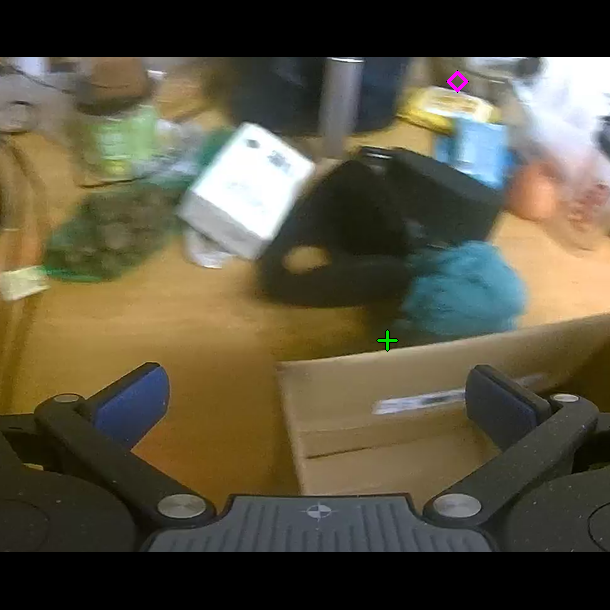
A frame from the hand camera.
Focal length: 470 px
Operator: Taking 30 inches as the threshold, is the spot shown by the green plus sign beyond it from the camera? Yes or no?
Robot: No
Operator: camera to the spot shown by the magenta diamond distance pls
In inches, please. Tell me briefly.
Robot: Roughly 24.4 inches.
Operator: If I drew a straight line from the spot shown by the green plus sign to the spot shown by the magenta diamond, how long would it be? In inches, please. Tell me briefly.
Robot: Best guess: 17.6 inches.
